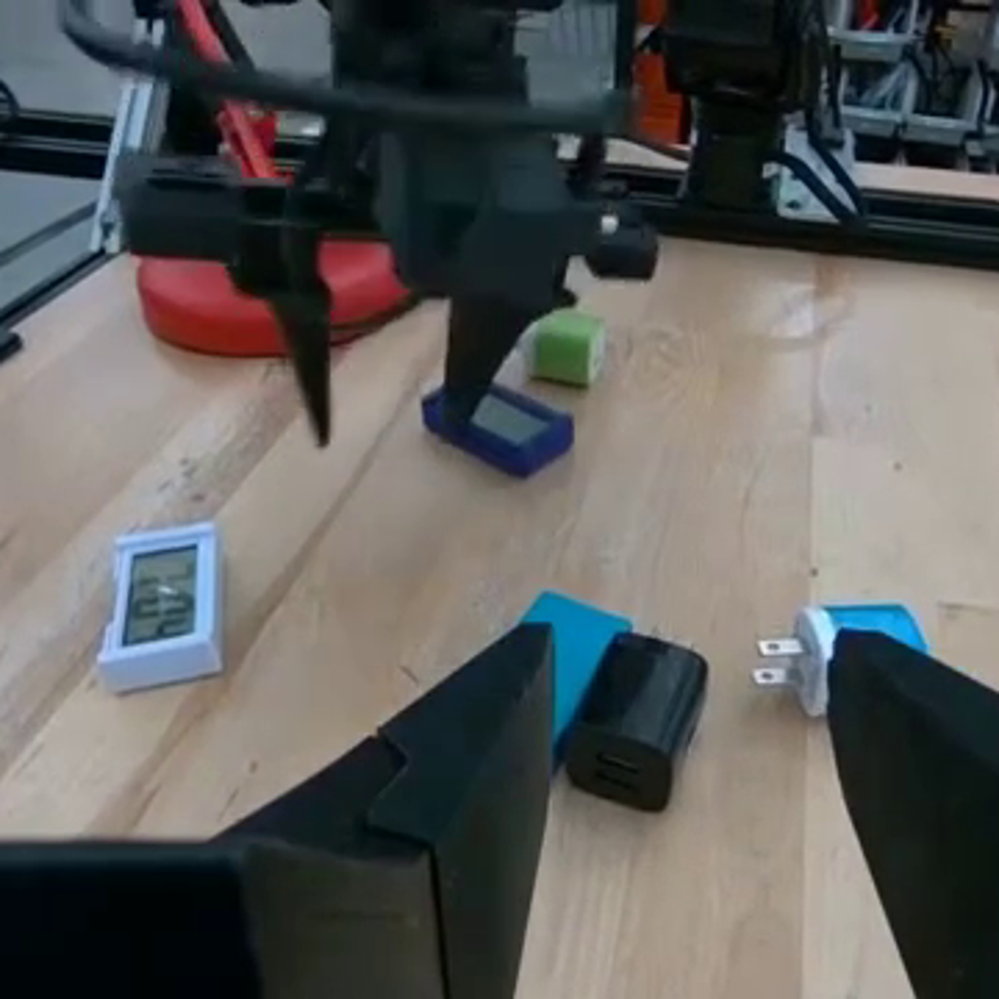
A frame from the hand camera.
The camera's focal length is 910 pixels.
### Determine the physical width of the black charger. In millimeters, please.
It's about 31 mm across.

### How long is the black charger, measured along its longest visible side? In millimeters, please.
48 mm.

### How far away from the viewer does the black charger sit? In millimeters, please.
247 mm, roughly.

